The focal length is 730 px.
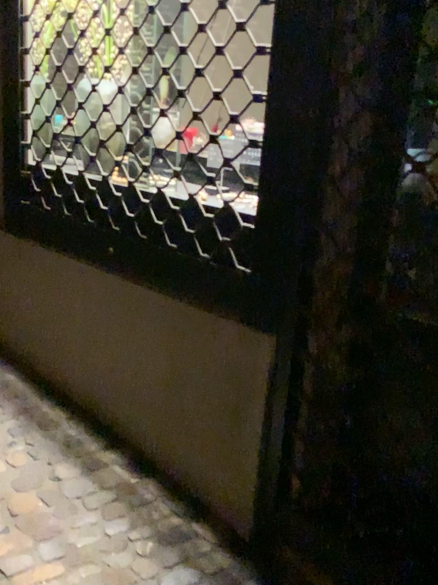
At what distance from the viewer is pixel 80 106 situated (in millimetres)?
2686

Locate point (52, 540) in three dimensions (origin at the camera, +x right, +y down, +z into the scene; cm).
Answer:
(-48, 72, 208)

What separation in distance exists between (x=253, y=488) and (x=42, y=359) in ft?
4.29

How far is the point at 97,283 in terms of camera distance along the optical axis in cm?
272

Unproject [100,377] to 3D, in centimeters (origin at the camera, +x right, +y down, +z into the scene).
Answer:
(-45, 32, 275)

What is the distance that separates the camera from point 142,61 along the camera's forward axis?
2.39 m

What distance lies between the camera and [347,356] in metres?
2.08

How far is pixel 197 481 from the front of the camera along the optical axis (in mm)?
2351

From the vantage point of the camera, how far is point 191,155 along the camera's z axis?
2.26 meters

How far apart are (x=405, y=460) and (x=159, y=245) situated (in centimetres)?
106

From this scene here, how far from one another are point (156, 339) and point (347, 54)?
43.3 inches

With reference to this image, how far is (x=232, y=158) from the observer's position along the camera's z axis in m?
2.14

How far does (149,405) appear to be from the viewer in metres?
2.52

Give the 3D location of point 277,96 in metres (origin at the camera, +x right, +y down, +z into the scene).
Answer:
(0.15, -0.51, 1.94)

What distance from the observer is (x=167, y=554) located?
2.08 m
